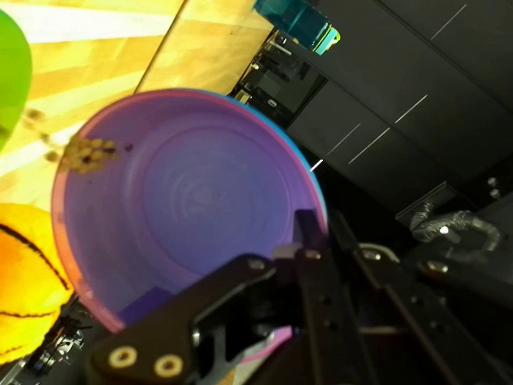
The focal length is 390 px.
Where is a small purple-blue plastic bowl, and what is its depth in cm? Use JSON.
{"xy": [190, 203], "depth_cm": 19.7}
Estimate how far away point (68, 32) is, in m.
0.283
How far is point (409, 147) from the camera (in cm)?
555.5
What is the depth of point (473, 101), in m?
4.878
